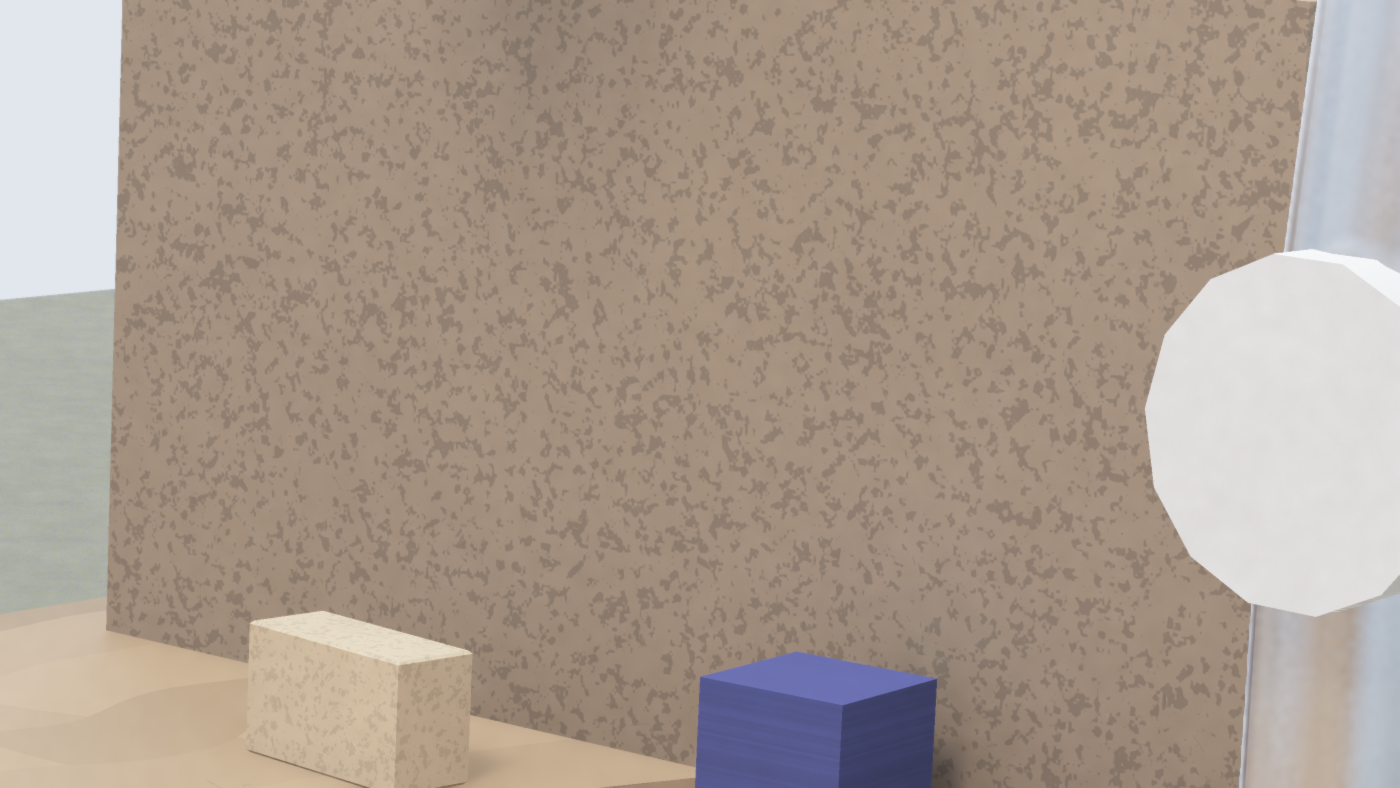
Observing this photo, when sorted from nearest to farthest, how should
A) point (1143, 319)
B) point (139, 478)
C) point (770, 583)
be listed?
point (1143, 319) → point (770, 583) → point (139, 478)

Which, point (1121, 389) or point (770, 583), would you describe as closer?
point (1121, 389)

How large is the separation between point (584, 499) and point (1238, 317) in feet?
1.224

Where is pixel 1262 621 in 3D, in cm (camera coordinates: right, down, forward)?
(11.3, 4.6, 91.1)

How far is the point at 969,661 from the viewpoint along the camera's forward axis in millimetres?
1158

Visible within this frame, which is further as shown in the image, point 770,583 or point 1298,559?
point 770,583

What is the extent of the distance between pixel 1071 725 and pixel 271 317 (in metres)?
0.289

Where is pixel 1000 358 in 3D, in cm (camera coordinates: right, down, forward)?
(7.6, -0.9, 114.3)

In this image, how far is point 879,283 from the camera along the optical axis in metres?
1.164

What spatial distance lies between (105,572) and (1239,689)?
3.786 m

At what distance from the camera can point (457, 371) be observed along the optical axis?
125.8 cm

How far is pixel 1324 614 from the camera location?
34.81 inches

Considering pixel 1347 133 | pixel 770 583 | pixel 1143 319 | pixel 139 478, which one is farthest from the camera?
pixel 139 478

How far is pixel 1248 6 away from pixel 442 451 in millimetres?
291

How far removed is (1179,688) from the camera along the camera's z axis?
1.119 meters

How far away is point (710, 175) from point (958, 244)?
8.1 centimetres

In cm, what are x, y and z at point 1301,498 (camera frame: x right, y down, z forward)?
(11.7, 2.0, 88.3)

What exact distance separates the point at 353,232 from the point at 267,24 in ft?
0.218

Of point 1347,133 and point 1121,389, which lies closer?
point 1347,133

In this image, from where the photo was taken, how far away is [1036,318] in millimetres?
1135

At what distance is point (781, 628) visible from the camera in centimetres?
119.5

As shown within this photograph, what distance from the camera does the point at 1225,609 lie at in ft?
3.637

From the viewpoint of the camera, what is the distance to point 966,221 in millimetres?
1146
